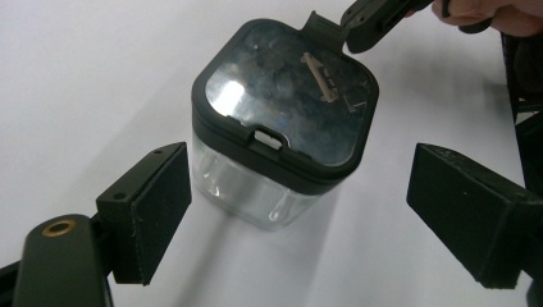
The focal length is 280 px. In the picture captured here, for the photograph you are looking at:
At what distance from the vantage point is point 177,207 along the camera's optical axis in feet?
0.29

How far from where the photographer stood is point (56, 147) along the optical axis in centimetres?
16.8

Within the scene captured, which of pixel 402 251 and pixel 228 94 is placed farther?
pixel 402 251

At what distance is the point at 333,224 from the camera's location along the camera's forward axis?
187mm

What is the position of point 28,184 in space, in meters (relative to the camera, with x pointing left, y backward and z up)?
(0.136, -0.155, -0.018)

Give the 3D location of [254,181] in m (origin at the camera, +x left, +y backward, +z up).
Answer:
(0.008, -0.121, -0.012)

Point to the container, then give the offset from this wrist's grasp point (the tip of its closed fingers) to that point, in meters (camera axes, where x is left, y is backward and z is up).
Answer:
(282, 128), offset (0.006, 0.002, 0.012)

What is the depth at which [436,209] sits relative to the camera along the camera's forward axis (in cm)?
8.9

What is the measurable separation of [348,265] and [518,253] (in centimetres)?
11.7

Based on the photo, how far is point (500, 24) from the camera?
226 mm

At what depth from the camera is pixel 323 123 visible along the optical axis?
0.12 metres

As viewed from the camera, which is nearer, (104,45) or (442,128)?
(104,45)

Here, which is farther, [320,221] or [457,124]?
[457,124]

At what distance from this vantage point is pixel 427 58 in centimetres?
31.2

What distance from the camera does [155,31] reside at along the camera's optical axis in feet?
0.77

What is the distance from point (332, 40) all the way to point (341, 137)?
57 millimetres

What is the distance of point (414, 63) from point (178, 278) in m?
0.31

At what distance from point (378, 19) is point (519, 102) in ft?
0.87
